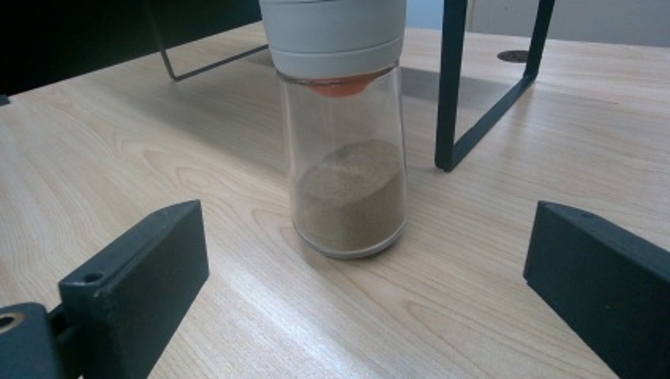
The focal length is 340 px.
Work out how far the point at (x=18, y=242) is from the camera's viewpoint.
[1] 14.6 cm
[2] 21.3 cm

[2]

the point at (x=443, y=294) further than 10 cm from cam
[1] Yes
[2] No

[1]

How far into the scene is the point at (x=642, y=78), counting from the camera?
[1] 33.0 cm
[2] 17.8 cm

[1]

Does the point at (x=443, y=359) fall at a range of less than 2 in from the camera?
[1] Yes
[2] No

[2]

